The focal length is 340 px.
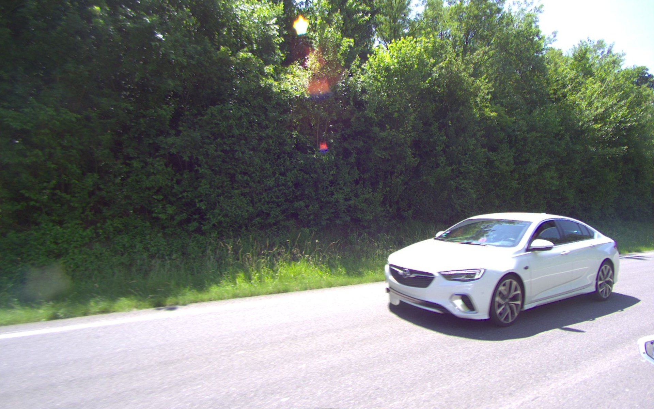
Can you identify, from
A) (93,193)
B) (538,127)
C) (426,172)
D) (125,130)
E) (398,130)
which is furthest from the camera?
(538,127)

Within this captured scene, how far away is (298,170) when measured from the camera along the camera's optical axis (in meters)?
11.2

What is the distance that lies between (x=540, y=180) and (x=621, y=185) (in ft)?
37.0

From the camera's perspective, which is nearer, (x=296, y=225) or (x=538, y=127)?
(x=296, y=225)

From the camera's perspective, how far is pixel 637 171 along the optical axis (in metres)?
25.0

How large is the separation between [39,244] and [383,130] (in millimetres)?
10589

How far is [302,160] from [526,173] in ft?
49.2

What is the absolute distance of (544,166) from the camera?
18343 mm

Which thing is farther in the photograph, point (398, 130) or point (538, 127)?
point (538, 127)

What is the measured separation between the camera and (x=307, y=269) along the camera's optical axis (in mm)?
7779

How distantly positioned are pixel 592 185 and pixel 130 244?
83.8 feet

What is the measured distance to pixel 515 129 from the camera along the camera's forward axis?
55.1ft

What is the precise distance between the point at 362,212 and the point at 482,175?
6.53 m

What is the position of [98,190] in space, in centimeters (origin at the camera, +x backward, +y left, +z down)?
(-853, 588, -41)

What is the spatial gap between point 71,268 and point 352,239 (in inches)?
314

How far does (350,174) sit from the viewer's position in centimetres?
1266

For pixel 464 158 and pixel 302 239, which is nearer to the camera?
pixel 302 239

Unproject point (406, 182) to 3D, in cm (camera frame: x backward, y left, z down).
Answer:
(-1409, -325, -98)

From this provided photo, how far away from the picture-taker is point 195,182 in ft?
31.6

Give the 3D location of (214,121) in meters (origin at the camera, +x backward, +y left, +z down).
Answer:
(-9.58, 3.29, -2.36)

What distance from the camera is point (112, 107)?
28.1 ft

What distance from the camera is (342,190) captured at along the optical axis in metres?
12.1

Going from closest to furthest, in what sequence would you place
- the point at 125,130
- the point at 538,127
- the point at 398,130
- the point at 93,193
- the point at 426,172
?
the point at 93,193
the point at 125,130
the point at 398,130
the point at 426,172
the point at 538,127
